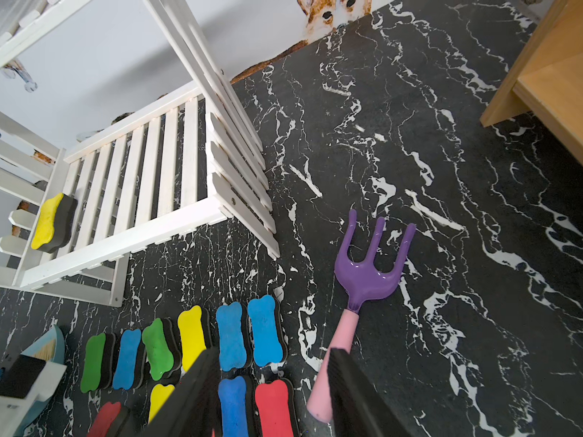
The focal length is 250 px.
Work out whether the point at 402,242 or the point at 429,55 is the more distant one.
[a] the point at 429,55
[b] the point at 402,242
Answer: a
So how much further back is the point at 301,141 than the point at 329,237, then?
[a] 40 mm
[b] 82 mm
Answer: b
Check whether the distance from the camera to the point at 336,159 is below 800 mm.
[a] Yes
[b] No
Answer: a
